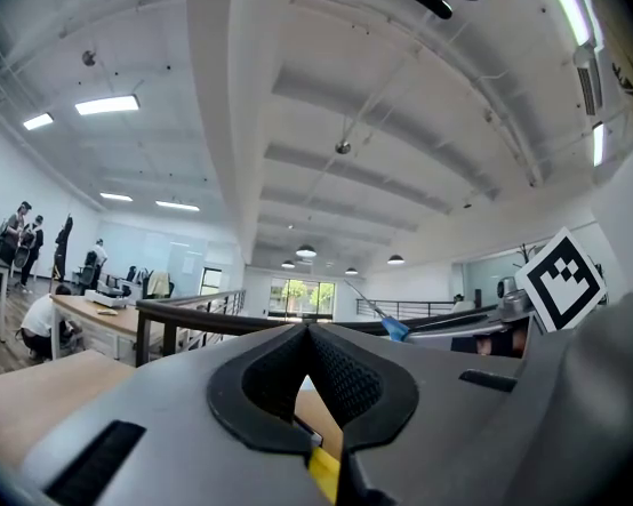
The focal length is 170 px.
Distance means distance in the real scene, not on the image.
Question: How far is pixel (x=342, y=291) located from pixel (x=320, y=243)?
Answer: 2.02m.

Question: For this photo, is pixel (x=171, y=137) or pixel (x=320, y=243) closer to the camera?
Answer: Pixel (x=171, y=137).

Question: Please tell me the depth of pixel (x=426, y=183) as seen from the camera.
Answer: 3.62m.

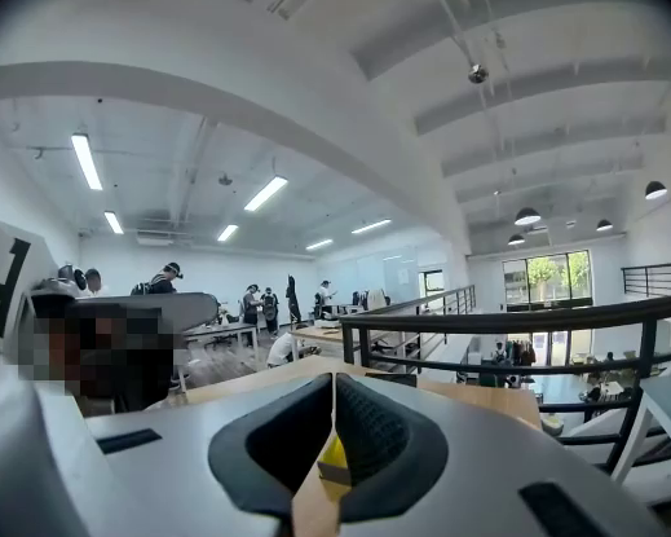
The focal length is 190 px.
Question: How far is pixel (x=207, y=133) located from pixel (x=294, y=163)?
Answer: 1.68m.

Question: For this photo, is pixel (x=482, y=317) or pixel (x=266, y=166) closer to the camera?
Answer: Pixel (x=482, y=317).

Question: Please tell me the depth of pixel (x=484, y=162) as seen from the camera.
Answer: 3.16m.

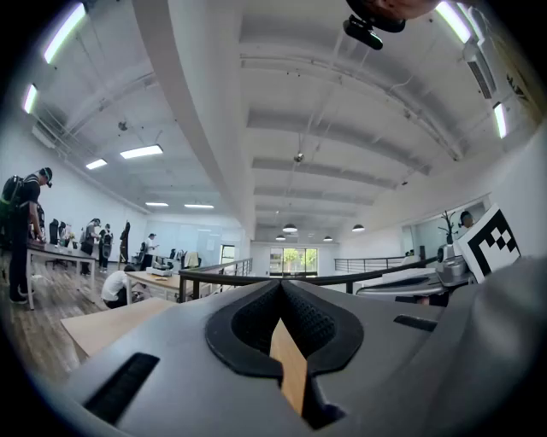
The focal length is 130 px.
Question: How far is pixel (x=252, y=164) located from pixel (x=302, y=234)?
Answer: 4.43m.

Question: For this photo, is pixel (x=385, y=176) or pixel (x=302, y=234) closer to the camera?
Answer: Pixel (x=385, y=176).

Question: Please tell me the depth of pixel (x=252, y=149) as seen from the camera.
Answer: 3.04m.

